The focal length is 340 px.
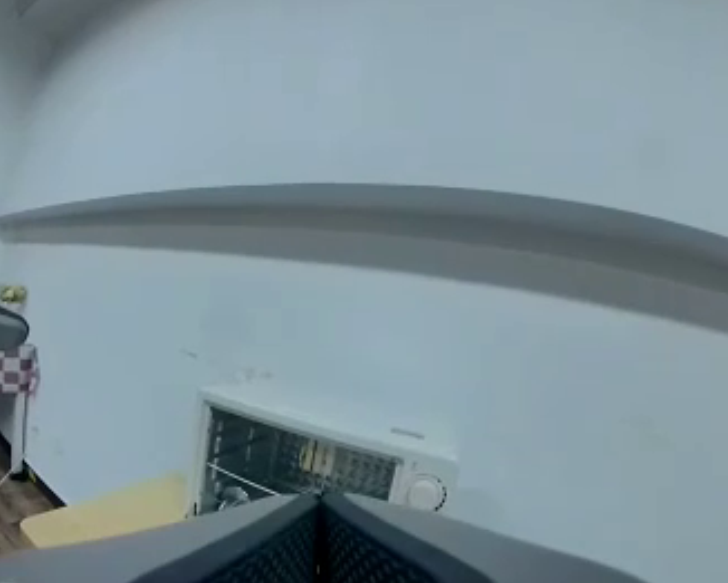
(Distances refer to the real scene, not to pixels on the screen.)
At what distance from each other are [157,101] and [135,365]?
1023 millimetres

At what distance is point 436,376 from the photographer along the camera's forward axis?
79.2 centimetres

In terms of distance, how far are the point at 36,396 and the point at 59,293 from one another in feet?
1.971

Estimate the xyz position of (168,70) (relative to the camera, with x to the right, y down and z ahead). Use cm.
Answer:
(-74.5, -91.4, 111.0)

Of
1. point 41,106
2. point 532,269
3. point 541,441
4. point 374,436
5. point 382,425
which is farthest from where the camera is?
point 41,106

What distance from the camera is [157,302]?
1.088 metres

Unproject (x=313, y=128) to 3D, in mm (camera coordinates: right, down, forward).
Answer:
(-121, -424, 835)

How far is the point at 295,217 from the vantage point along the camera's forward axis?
989 mm

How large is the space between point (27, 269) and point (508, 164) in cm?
249.9

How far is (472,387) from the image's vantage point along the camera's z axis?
0.765 meters

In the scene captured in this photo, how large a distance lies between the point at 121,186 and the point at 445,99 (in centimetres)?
111.2

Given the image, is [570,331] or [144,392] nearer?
[570,331]

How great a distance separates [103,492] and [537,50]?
209.7 cm

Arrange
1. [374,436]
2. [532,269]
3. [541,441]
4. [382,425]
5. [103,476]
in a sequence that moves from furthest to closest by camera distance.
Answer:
[103,476], [532,269], [541,441], [382,425], [374,436]

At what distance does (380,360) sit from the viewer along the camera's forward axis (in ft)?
2.742

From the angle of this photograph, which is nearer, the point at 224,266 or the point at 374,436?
the point at 374,436

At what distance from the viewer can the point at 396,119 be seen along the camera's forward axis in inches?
30.55

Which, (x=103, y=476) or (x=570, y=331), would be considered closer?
(x=570, y=331)

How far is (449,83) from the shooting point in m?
0.758

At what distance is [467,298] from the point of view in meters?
0.812

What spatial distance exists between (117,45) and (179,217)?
128.2 cm

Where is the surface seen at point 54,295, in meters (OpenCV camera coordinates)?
(-1.599, -0.020, 1.339)

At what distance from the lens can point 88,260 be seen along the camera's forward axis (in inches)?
50.48
